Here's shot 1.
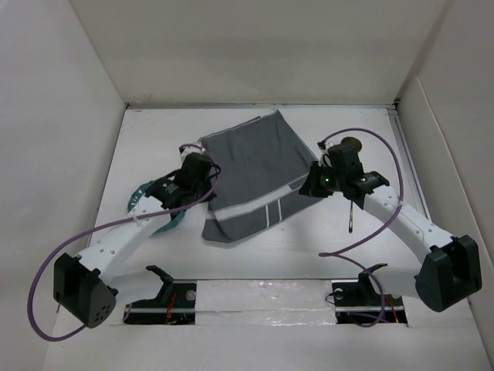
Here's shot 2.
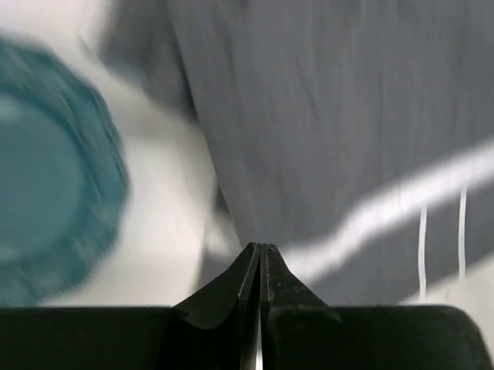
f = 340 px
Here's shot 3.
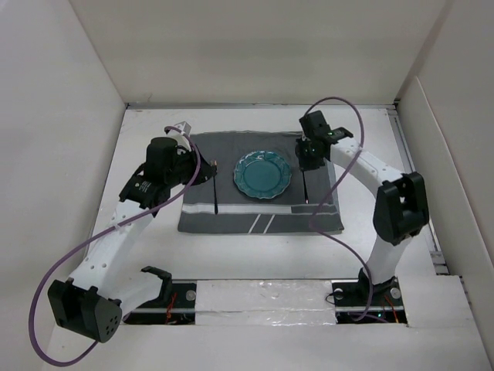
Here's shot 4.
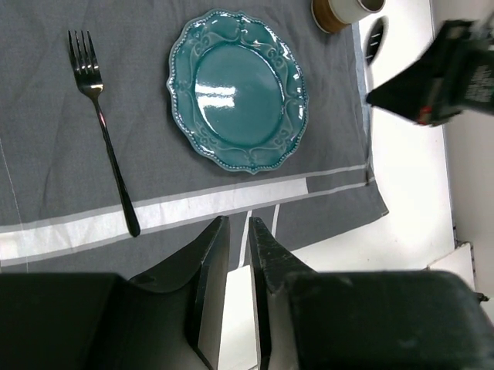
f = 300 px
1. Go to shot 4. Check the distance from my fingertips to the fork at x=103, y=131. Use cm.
22.8
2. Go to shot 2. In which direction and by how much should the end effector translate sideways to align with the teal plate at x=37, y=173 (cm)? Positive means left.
17.1
